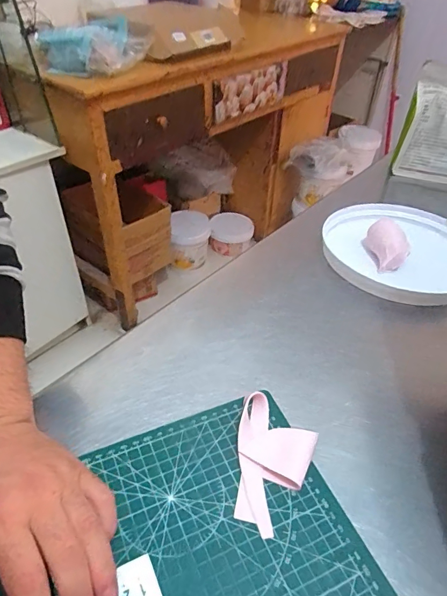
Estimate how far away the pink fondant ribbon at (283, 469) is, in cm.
32.8
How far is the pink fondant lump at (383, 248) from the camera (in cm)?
53.6
